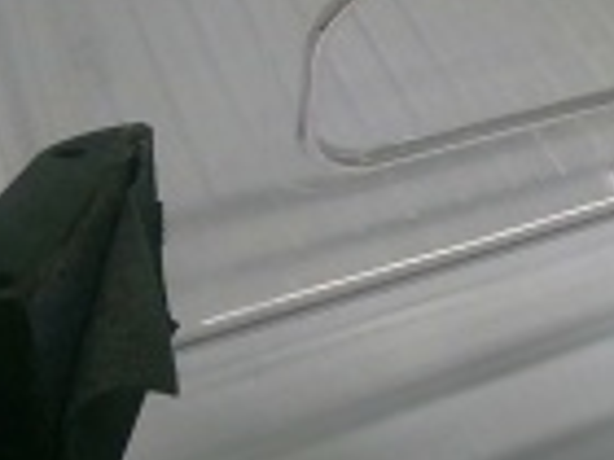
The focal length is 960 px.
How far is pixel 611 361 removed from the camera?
0.519 ft

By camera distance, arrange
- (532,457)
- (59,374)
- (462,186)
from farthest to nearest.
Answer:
(462,186)
(532,457)
(59,374)

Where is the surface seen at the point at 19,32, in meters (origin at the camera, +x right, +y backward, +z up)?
(-0.027, -0.092, 0.018)

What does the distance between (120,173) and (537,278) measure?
0.09 metres

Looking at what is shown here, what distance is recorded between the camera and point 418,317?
0.16 m

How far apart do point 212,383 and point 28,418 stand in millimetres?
75

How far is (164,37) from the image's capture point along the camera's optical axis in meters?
0.10

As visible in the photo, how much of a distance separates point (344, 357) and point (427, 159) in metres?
0.04

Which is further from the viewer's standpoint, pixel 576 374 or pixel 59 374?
pixel 576 374

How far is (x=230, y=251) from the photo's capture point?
0.16m

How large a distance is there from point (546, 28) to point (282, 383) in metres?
0.10

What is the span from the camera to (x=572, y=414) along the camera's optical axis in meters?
0.15

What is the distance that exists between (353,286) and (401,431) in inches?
1.05

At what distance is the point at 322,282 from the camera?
0.533 ft

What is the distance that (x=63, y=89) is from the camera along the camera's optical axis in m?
0.10

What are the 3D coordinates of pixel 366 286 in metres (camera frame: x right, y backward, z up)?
(0.010, -0.162, -0.010)

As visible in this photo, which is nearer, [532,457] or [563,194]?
[532,457]

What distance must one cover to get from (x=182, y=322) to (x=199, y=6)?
0.232ft

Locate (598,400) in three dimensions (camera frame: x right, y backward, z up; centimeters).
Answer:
(4.8, -15.4, -2.8)

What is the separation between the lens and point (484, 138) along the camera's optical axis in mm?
176

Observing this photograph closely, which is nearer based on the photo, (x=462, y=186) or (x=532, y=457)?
(x=532, y=457)

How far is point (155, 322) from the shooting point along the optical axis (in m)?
0.10

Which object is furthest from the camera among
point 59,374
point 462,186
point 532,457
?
point 462,186
